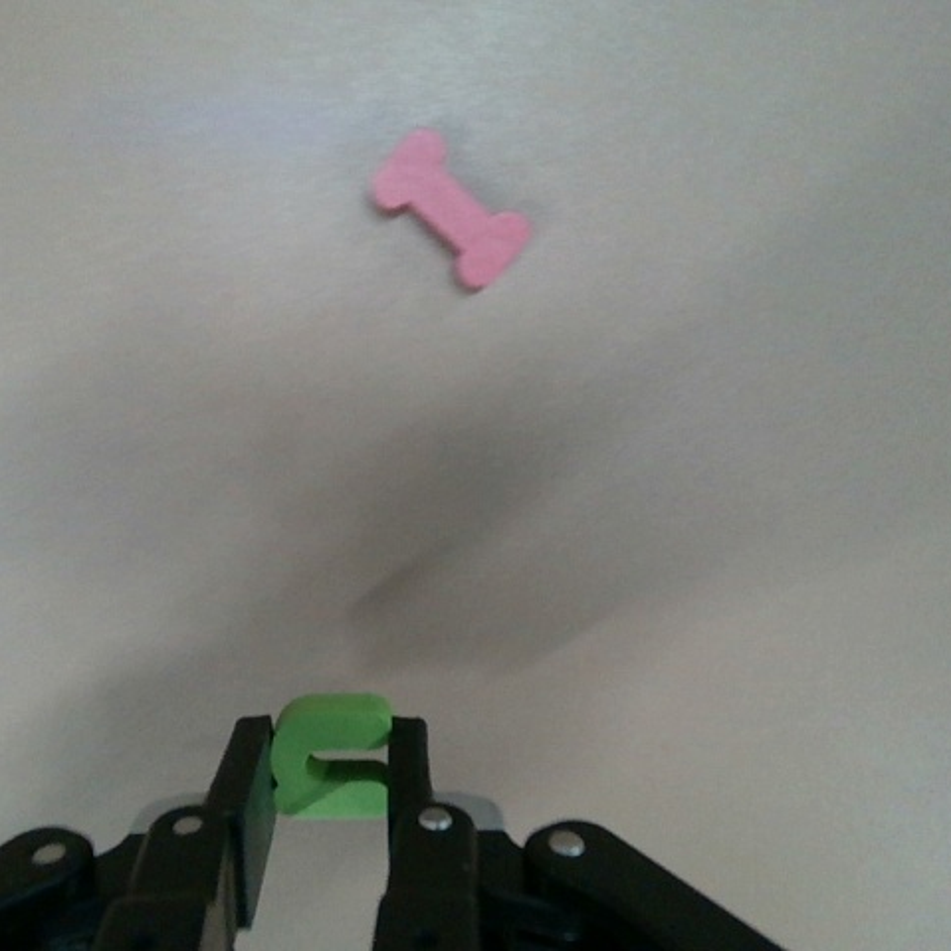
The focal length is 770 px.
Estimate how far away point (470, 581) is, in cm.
18.1
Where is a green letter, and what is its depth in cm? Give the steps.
Position in the image: (298, 745)
Edges: (331, 694), (331, 819)
Apparent span = 819 - 694 = 125 px
True span ≈ 2.4 cm
Depth = focal length × true span / apparent span = 770 × 2.4 / 125 = 14.8 cm
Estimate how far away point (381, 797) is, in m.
0.146
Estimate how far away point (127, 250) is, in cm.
15.9
